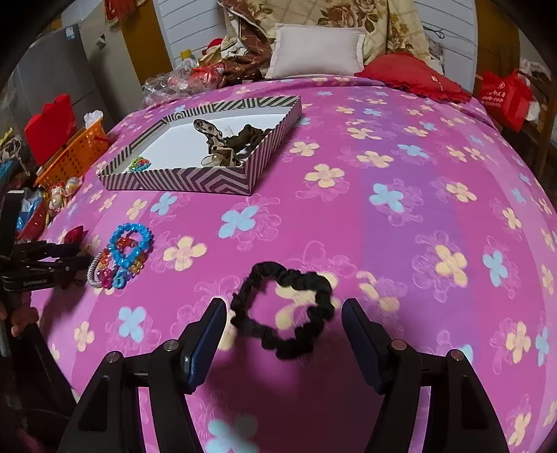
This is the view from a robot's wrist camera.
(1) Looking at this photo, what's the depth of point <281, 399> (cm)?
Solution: 10.8 cm
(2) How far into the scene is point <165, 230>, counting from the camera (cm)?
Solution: 20.7 cm
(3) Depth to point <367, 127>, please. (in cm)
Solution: 28.1 cm
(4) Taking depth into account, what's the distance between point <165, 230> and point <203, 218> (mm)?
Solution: 47 mm
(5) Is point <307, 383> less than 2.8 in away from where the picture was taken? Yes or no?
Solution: No
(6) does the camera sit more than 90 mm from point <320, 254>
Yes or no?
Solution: Yes
